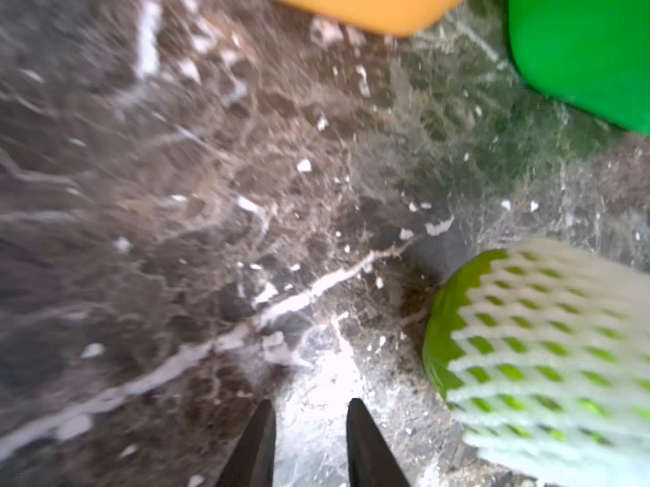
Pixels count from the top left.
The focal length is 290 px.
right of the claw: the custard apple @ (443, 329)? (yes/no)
yes

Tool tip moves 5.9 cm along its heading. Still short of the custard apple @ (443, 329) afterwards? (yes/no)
no

